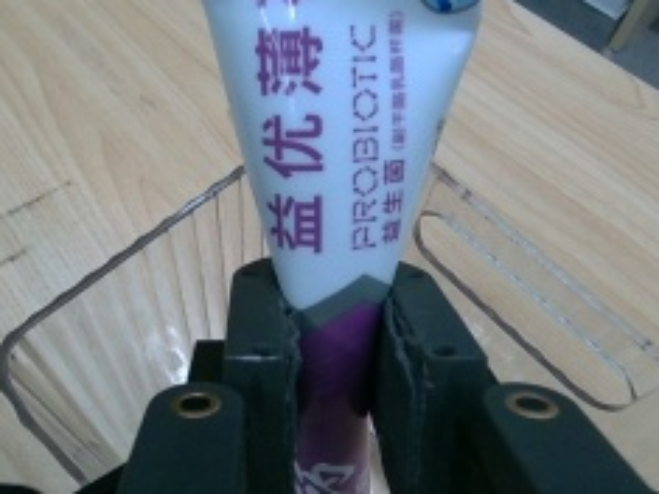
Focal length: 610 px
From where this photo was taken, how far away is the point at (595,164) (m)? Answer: 0.297 m
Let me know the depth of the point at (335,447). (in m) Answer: 0.092 m
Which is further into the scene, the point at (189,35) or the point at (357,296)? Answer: the point at (189,35)
